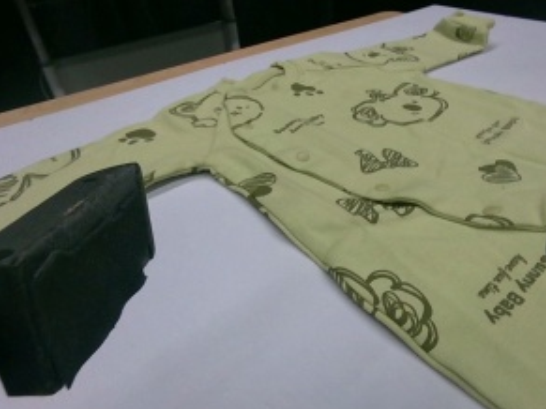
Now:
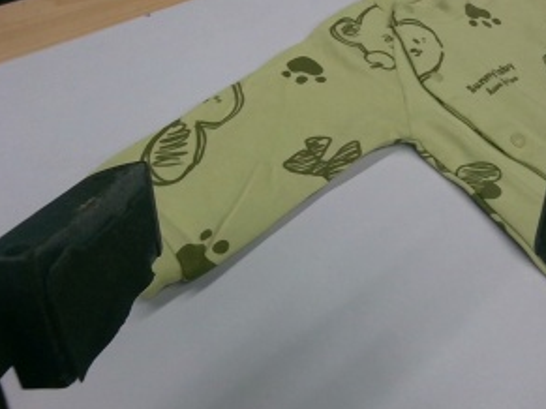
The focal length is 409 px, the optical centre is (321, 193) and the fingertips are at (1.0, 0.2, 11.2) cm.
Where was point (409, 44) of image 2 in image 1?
[232, 109]
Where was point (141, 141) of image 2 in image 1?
out of view
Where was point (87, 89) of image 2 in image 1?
out of view
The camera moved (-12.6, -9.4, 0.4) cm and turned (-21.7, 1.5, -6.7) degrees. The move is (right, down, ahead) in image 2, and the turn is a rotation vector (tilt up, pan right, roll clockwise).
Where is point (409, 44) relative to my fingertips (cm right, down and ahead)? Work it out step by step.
In image 1: (232, 109)
Lens distortion: small
With the camera's turn undone = (232, 109) rotated by (21.7, -1.5, 6.7) degrees = (226, -90)
Disparity in x = 226 - 409 = -183 px
Pixels from centre = 226 - 321 = -95 px
Depth = (focal length * move right - pixels from centre * move ahead) / disparity = (409 * (-12.6) - (-95) * 0.4) / (-183) = (-5153.4 - (-38)) / (-183) = -5115.4 / (-183) = 28.0 cm
Right of the camera ~ 6.1 cm
Down from the camera ~ -10.3 cm
From the fingertips = (right, down, depth) - fingertips = (6.1, -10.3, 28.0) - (1.0, 0.2, 11.2) = (5.1, -10.5, 16.8) cm
If I closed now, would that point be between the fingertips? no
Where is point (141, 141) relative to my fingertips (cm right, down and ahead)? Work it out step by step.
In image 1: out of view, so can't triangulate
Estimated depth ~ 22.5 cm
Right of the camera = (x - centre x) * depth / focal length = (141 - 321) * 22.5 / 409 = -9.9 cm
Down from the camera = (y - centre y) * depth / focal length = (141 - 193) * 22.5 / 409 = -2.9 cm
From the fingertips = (right, down, depth) - fingertips = (-9.9, -2.9, 22.5) - (1.0, 0.2, 11.2) = (-10.9, -3.1, 11.3) cm
If I closed now, would that point be between the fingertips? no
